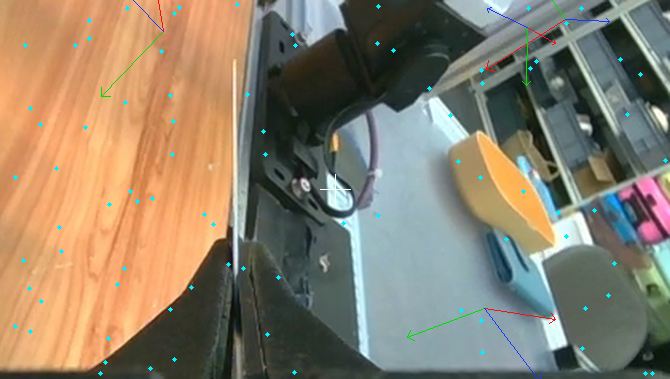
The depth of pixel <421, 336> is 53.0 cm.
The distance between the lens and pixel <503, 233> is 80.9 cm.
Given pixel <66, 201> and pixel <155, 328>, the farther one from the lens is pixel <66, 201>.
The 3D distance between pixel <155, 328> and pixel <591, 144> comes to 485.9 cm.
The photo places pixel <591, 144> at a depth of 465.3 cm.
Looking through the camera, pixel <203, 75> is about 43.7 cm away.
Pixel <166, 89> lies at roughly 39.2 cm from the camera.
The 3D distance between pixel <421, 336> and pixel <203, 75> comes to 25.3 cm.
